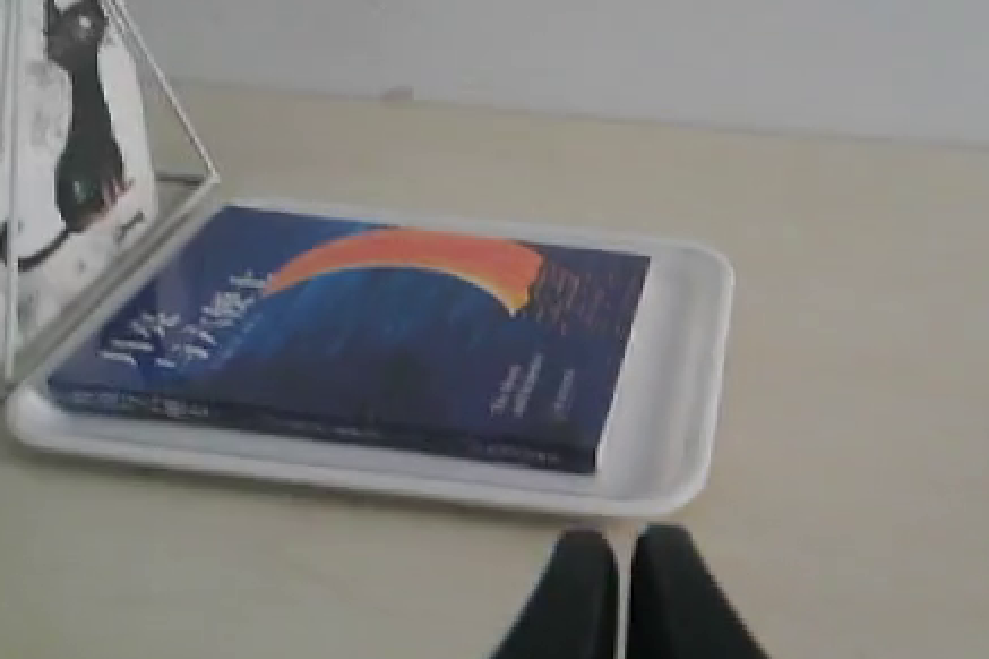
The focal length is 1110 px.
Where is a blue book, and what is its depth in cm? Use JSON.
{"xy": [329, 329], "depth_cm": 46.2}
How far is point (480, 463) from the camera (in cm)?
40.4
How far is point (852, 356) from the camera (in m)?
0.47
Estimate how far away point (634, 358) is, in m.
0.46
